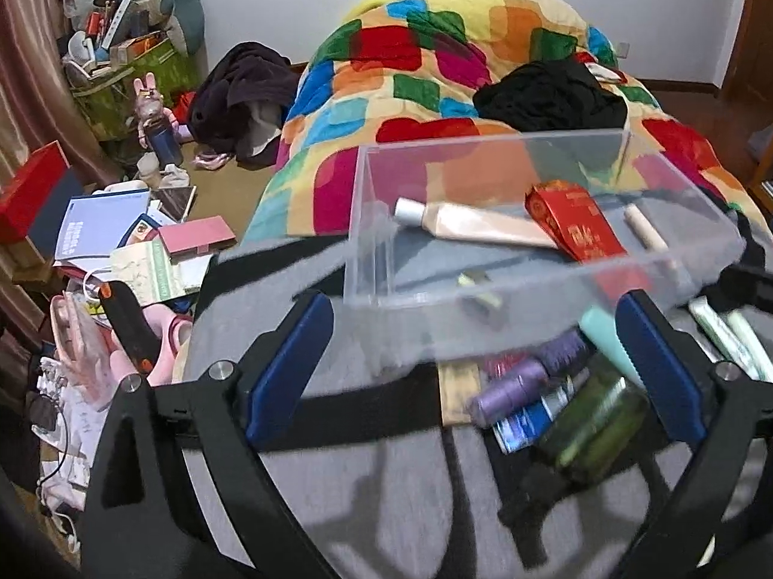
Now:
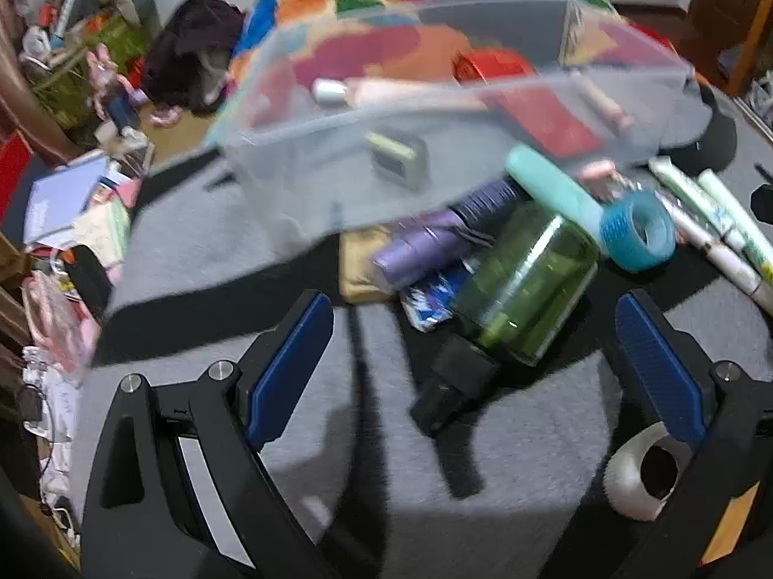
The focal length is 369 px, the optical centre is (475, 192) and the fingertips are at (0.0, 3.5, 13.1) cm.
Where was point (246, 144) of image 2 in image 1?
[365, 307]
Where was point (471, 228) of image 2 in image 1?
[551, 376]
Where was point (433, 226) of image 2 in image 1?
[522, 375]
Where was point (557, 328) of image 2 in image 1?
[613, 459]
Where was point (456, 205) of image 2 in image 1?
[541, 357]
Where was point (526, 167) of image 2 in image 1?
[595, 327]
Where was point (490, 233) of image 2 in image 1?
[564, 377]
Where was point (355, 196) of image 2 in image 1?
[444, 331]
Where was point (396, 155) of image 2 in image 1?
[484, 302]
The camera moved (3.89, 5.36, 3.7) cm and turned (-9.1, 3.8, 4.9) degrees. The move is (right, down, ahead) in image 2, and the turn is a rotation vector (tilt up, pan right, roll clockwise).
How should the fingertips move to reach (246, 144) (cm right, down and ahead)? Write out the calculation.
In image 1: (365, 307)
Lens distortion: too large to triangulate
Estimated depth: about 13.4 cm
Right of the camera: about -9.8 cm
Down from the camera: about -2.0 cm
From the fingertips = (right, down, depth) - fingertips = (-9.8, -2.0, 13.4) - (0.0, 3.5, 13.1) = (-9.8, -5.5, 0.3) cm
Is that point where the fingertips would close? no
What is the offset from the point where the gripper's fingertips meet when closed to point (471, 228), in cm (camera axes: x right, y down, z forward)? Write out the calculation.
In image 1: (551, 376)
Lens distortion: too large to triangulate
Estimated depth: about 16.5 cm
Right of the camera = (x - centre x) * depth / focal length = (471 - 475) * 16.5 / 369 = -0.2 cm
Down from the camera = (y - centre y) * depth / focal length = (228 - 192) * 16.5 / 369 = 1.6 cm
From the fingertips = (right, down, depth) - fingertips = (-0.2, 1.6, 16.5) - (0.0, 3.5, 13.1) = (-0.2, -1.9, 3.4) cm
Is that point where the fingertips would close? no
